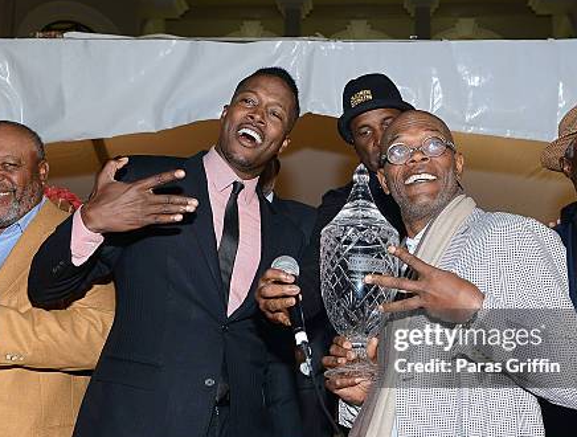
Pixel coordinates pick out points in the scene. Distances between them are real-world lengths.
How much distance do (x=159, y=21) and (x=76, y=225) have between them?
13.0m

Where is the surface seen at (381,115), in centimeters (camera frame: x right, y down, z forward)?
(38, -42, 303)

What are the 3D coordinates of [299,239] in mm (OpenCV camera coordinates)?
(38, 69, 2456)

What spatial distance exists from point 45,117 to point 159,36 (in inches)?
26.4

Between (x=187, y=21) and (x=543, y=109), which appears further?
(x=187, y=21)

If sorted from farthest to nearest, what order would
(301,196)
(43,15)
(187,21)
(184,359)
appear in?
(187,21), (43,15), (301,196), (184,359)

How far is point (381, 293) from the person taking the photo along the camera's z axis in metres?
1.89

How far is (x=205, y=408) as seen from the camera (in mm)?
2074

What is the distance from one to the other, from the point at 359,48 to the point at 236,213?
1571mm

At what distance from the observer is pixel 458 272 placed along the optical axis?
1.65 meters

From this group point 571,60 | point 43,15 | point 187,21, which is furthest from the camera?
point 187,21

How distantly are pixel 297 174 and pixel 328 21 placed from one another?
1216 cm

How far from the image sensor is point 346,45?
11.7 feet

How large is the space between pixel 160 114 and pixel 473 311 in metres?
2.42

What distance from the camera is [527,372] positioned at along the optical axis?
5.04 feet

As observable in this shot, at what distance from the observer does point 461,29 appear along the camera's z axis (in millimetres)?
15529

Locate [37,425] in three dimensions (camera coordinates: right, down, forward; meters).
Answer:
(-0.77, 0.64, 2.27)

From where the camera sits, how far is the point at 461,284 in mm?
1514

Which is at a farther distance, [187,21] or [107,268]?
[187,21]

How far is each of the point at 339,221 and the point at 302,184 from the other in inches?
92.8

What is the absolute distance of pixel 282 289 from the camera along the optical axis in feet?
5.88

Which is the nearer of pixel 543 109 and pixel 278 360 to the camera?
pixel 278 360

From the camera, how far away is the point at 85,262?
207 centimetres
